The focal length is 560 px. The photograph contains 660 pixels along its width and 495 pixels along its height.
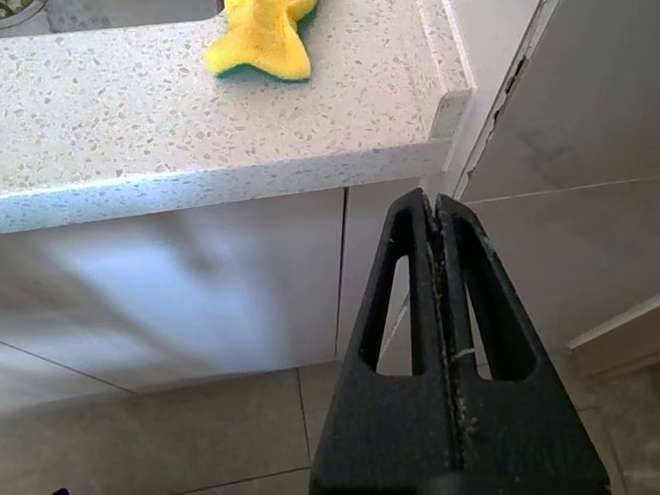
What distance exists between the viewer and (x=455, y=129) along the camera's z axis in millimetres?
305

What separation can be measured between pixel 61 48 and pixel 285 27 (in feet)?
0.441

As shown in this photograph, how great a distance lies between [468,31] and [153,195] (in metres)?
0.194

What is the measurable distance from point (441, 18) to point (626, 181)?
7.54 inches

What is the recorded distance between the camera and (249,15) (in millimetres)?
303

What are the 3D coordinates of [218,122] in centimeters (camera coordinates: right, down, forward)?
(-6.2, -7.1, 31.6)

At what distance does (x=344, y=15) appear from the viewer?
1.111 feet

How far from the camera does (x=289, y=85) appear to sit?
322mm

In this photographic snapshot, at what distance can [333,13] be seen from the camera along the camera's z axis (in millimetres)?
339

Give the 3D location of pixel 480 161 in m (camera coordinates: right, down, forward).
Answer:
(0.087, -0.049, 0.307)

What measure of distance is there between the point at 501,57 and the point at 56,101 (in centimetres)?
24.4

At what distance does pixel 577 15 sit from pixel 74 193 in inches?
10.34

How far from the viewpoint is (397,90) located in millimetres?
320

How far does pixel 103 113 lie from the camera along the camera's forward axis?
12.54 inches

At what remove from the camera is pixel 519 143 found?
0.968 ft

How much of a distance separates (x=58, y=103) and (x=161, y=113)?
57 millimetres

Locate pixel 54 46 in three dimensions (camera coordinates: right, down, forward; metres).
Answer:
(-0.161, -0.118, 0.334)

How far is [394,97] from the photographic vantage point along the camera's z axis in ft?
1.044
